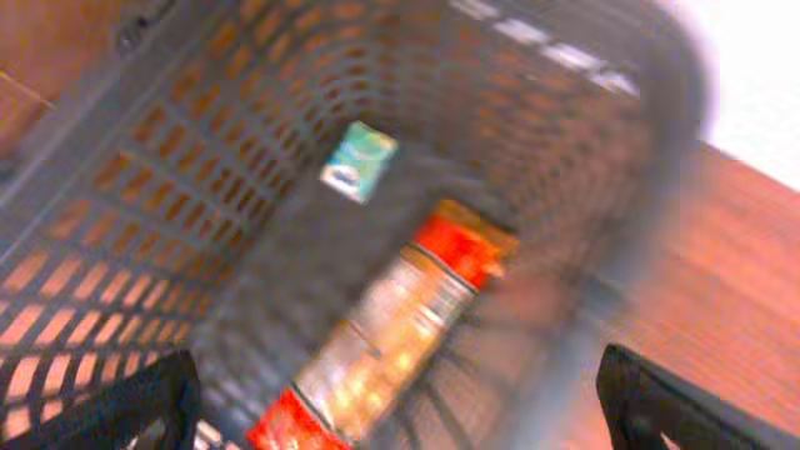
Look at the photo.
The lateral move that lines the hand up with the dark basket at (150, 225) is eighteen centimetres left.
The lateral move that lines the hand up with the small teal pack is four centimetres left.
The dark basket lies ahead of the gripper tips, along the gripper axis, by nineteen centimetres.
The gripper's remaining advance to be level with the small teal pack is thirty-four centimetres.
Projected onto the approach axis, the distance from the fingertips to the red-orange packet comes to twenty-two centimetres.
